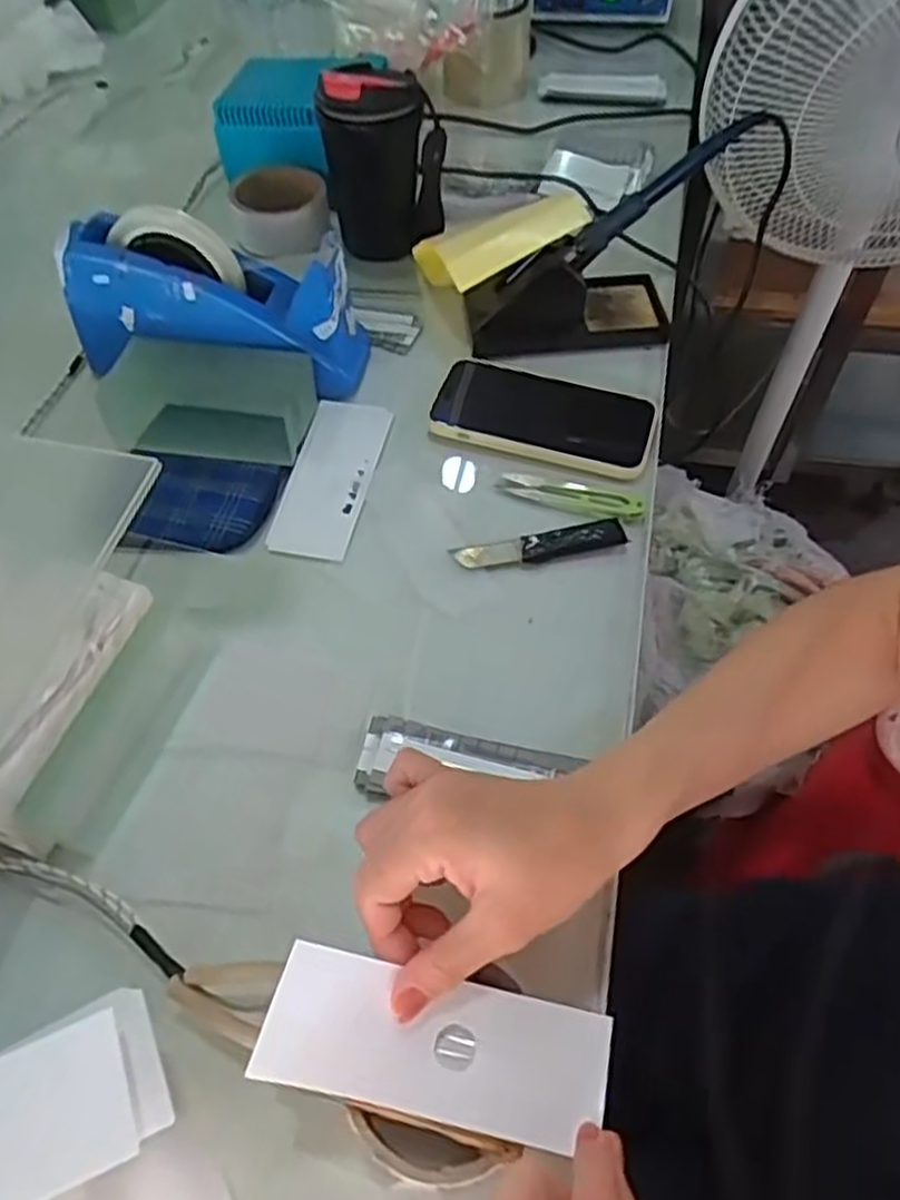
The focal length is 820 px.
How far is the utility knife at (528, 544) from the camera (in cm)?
54.0
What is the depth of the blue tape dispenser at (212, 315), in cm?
60.3
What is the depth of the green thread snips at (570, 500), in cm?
56.9
